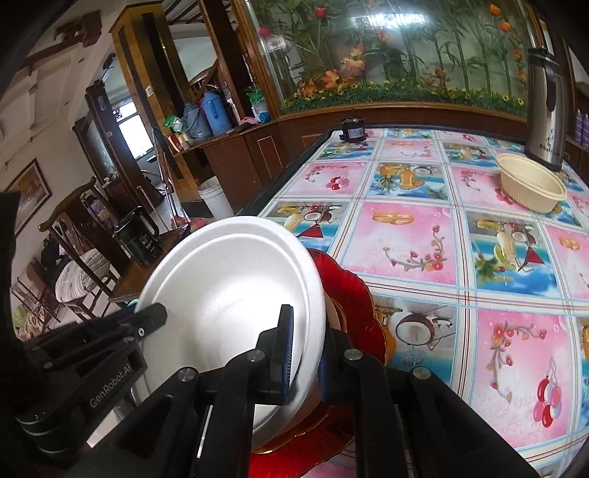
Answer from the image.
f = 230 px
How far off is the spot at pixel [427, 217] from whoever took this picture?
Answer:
about 255 millimeters
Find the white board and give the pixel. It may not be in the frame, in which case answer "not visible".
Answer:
not visible
